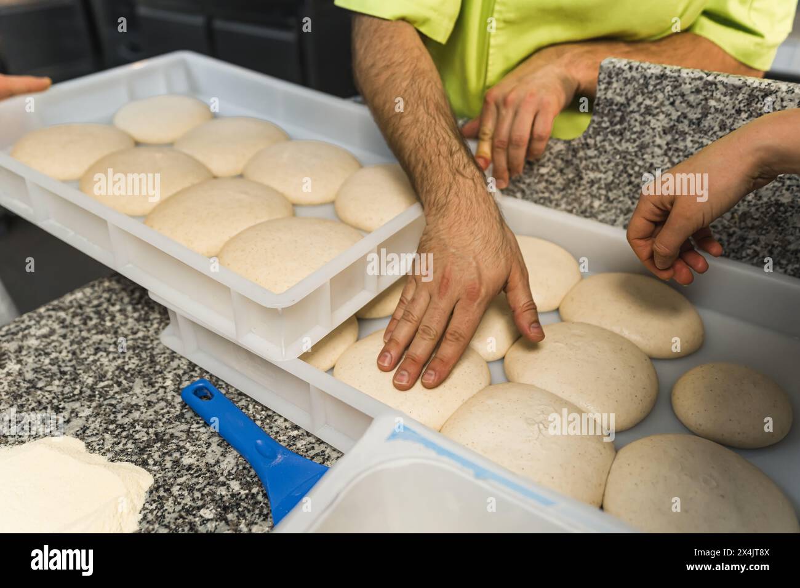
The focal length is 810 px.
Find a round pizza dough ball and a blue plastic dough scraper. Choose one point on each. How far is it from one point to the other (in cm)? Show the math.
Round pizza dough ball: pixel (531, 440), depth ≈ 77.2 cm
Blue plastic dough scraper: pixel (256, 448), depth ≈ 77.3 cm
Difference in the image plane ≈ 26.4 cm
Depth difference = 77.3 - 77.2 = 0.1 cm
Straight-line distance = √(difference in the image plane² + depth difference²) = √(26.4² + 0.1²) = 26.4 cm
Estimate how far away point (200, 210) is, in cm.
101.0
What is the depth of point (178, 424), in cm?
81.2
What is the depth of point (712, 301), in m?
0.971
